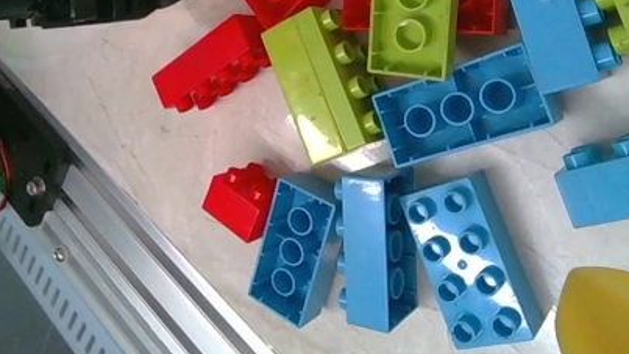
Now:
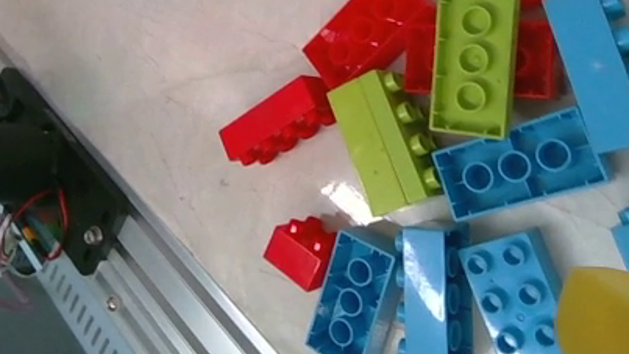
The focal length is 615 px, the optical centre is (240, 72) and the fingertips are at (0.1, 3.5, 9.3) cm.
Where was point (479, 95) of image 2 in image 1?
[419, 33]
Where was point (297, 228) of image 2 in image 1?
[236, 177]
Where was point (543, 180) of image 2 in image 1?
[488, 121]
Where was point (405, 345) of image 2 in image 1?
[345, 295]
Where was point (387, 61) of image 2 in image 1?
out of view
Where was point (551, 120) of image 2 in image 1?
[496, 58]
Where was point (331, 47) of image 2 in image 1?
out of view
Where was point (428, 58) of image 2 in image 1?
out of view
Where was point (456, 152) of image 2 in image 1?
[397, 94]
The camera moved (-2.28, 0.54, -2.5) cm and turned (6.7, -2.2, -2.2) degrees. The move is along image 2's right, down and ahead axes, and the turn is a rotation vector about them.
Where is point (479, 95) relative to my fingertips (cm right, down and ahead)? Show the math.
Match in image 1: (419, 33)
Lens distortion: small
Without the rotation = (419, 33) rotated by (-6.7, 2.2, 2.2) degrees = (445, 112)
Disparity in x = 445 - 479 = -34 px
Pixels from centre = 445 - 240 = 205 px
Depth = (focal length * move right - pixels from centre * move ahead) / disparity = (615 * (-2.28) - 205 * (-2.5)) / (-34) = (-1402.2 - (-512.5)) / (-34) = -889.7 / (-34) = 26.2 cm
Right of the camera = (x - centre x) * depth / focal length = (479 - 240) * 26.2 / 615 = 10.2 cm
Down from the camera = (y - centre y) * depth / focal length = (95 - 72) * 26.2 / 615 = 1.0 cm
From the fingertips = (right, down, depth) - fingertips = (10.2, 1.0, 26.2) - (0.1, 3.5, 9.3) = (10.1, -2.5, 16.9) cm
Between the fingers? no
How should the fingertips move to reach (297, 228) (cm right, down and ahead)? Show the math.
Match in image 1: (236, 177)
Lens distortion: small
Without the rotation = (236, 177) rotated by (-6.7, 2.2, 2.2) degrees = (254, 253)
Disparity in x = 254 - 297 = -43 px
Pixels from centre = 254 - 240 = 14 px
Depth = (focal length * move right - pixels from centre * move ahead) / disparity = (615 * (-2.28) - 14 * (-2.5)) / (-43) = (-1402.2 - (-35)) / (-43) = -1367.2 / (-43) = 31.8 cm
Right of the camera = (x - centre x) * depth / focal length = (297 - 240) * 31.8 / 615 = 2.9 cm
Down from the camera = (y - centre y) * depth / focal length = (228 - 72) * 31.8 / 615 = 8.1 cm
From the fingertips = (right, down, depth) - fingertips = (2.9, 8.1, 31.8) - (0.1, 3.5, 9.3) = (2.8, 4.6, 22.5) cm
Between the fingers? no
